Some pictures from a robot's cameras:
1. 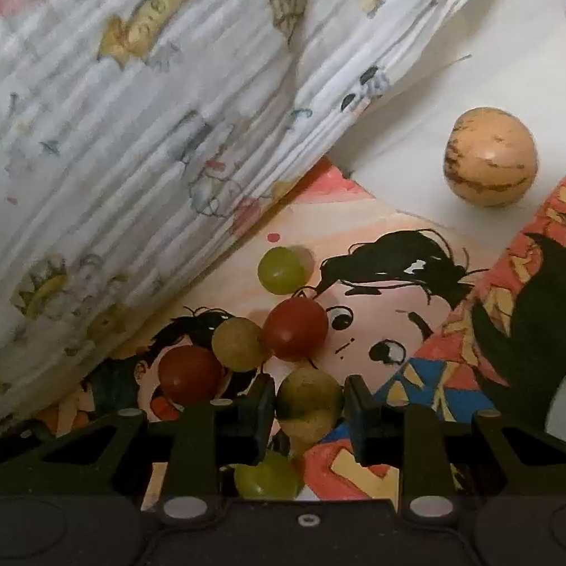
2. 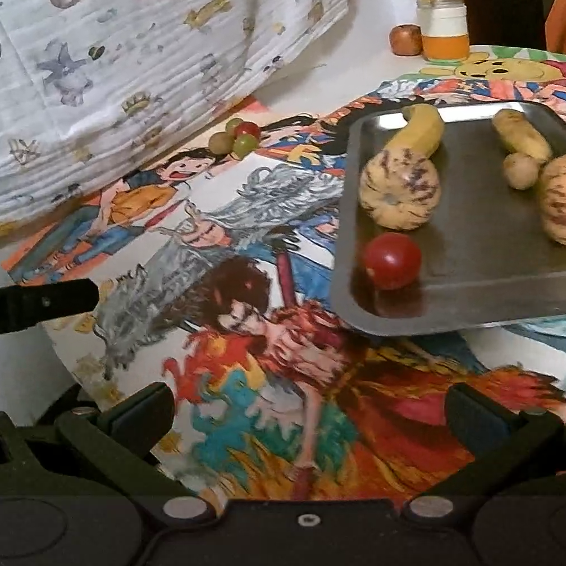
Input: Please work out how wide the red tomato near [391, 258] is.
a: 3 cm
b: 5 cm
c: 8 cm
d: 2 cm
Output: a
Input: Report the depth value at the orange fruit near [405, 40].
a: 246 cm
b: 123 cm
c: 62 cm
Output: c
